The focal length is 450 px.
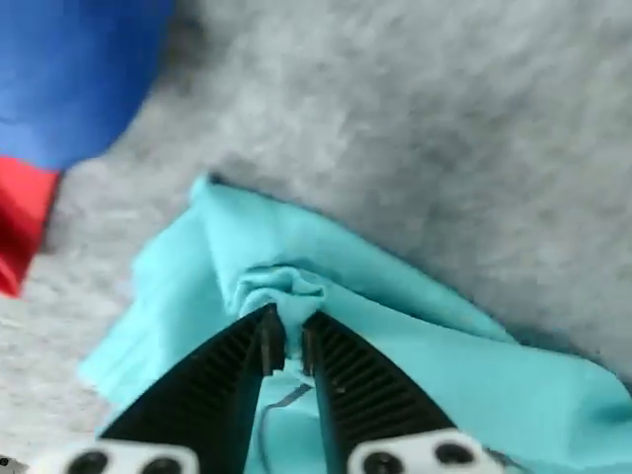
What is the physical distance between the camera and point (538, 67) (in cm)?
9.0

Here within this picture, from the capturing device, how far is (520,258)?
12.5 centimetres

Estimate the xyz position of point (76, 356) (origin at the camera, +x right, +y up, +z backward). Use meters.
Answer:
(-0.095, -0.052, -0.188)

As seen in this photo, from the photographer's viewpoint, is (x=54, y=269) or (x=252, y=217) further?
(x=54, y=269)

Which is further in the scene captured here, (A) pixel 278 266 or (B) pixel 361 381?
(A) pixel 278 266

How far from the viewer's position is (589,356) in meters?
0.151

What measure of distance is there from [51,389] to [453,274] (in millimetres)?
192

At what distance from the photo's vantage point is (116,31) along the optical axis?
67mm

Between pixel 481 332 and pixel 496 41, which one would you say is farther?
pixel 481 332

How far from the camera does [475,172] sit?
108mm

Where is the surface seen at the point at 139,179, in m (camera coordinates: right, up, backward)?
(-0.044, 0.014, -0.119)

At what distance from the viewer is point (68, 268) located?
0.488 feet

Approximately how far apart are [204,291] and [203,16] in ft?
0.252

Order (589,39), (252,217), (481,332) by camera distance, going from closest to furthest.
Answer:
(589,39)
(252,217)
(481,332)

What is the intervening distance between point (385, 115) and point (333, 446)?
2.70 inches

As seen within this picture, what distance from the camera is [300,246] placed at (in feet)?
0.401

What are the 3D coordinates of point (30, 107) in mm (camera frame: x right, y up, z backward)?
(-44, 20, -72)

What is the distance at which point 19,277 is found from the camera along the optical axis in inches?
5.11

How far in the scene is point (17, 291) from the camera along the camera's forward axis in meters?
0.129

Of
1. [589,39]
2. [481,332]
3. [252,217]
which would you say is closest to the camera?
[589,39]

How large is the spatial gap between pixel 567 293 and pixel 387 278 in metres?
0.054

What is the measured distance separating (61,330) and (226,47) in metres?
0.137
